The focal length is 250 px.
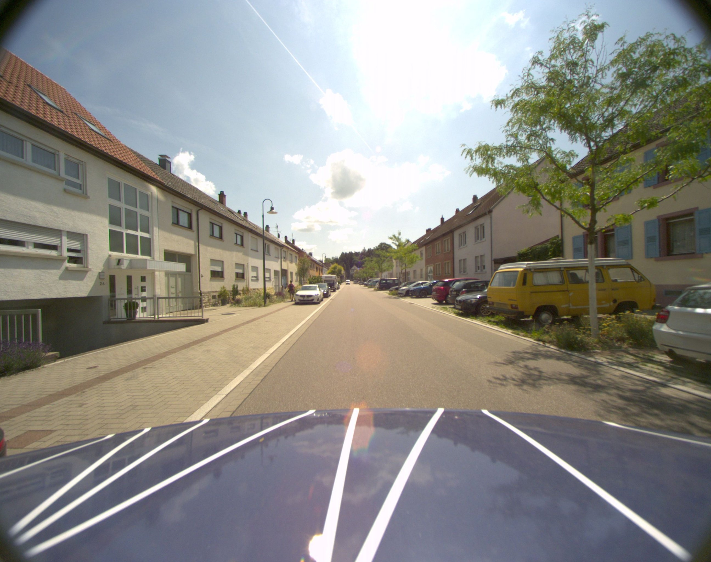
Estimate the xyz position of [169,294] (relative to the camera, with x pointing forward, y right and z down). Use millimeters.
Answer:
(13898, -10404, 598)

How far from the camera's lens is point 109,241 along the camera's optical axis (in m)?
10.3

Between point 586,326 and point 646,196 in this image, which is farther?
point 646,196

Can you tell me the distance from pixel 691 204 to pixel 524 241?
40.9 feet

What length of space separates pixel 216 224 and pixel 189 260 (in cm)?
402

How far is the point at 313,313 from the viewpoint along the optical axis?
13.5 metres

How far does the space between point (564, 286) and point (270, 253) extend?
27.9 m

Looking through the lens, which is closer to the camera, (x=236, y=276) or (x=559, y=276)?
(x=559, y=276)

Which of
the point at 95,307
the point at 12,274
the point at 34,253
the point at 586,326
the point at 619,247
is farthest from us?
the point at 619,247

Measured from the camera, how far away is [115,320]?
10525mm

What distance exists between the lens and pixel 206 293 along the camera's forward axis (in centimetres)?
1663

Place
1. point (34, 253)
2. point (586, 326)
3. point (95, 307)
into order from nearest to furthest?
1. point (586, 326)
2. point (34, 253)
3. point (95, 307)

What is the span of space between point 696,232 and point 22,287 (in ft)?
73.2

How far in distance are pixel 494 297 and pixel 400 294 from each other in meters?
16.2

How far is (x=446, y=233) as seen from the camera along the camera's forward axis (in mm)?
30959

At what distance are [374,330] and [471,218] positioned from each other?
68.8 feet

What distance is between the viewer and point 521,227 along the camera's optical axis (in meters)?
21.3

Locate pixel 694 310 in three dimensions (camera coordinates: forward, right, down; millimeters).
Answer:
(4050, 5484, 429)

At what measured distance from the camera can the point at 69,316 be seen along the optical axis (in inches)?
384

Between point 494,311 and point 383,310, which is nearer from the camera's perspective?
point 494,311

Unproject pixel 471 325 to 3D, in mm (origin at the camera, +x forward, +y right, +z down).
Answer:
(9045, 4157, 1500)

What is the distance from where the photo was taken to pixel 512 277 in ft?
27.2

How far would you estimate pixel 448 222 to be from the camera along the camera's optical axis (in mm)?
37511
